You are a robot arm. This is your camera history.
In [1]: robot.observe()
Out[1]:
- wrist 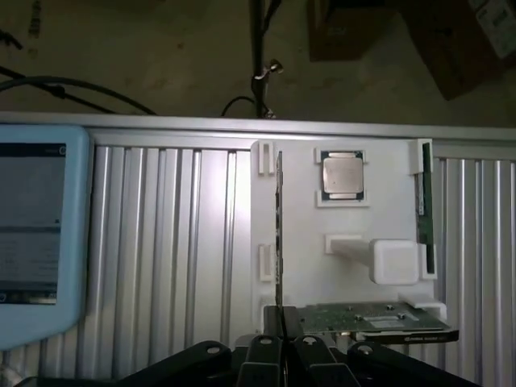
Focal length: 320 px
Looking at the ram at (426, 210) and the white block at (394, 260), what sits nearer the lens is the white block.
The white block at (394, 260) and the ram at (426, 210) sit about 15.9 cm from each other.
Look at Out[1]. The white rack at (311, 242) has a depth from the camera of 34.1 cm.
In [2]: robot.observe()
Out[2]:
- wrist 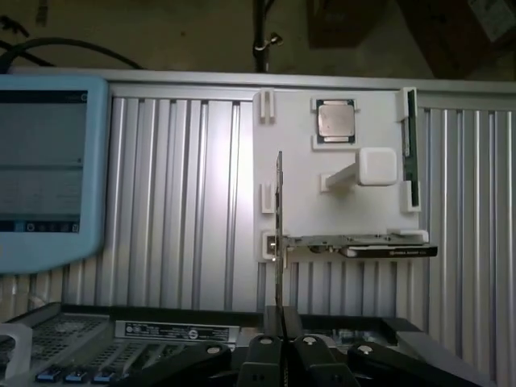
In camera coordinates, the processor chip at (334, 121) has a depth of 37.0 cm.
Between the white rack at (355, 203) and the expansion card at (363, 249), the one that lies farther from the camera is the white rack.
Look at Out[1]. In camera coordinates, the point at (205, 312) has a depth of 34.5 cm.
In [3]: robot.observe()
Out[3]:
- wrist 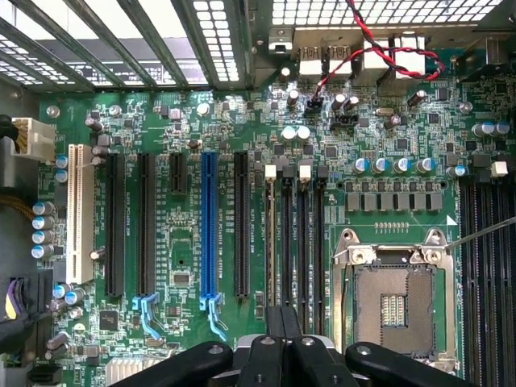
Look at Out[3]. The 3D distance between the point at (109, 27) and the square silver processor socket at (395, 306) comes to 22.0 cm.
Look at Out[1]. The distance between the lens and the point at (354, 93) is 122.1 cm.
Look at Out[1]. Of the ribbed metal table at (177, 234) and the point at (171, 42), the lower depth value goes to the ribbed metal table at (177, 234).
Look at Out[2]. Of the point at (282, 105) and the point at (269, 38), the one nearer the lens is the point at (282, 105).
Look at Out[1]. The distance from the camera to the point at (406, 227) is 34.2 cm.
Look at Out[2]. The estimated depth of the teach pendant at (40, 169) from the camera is 35.7 cm.
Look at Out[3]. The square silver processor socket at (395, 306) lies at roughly 20.1 cm from the camera.
